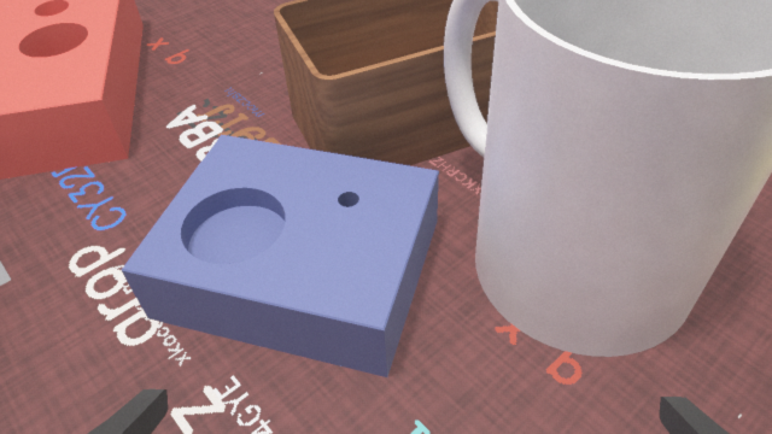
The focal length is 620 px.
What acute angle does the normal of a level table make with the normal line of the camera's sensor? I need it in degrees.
44°
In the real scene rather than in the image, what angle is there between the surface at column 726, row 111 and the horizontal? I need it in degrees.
90°
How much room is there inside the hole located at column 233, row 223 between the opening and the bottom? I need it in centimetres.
0.9 cm
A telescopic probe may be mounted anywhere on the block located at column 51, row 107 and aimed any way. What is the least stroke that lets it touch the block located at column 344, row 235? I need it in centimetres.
5.5 cm
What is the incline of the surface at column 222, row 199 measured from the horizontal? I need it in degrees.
90°
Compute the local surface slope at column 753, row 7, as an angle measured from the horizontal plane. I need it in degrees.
89°
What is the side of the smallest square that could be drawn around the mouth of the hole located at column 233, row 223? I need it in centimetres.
3.5 cm
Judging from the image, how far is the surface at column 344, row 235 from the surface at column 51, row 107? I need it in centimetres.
14.2 cm
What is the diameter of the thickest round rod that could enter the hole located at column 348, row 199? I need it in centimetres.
0.8 cm
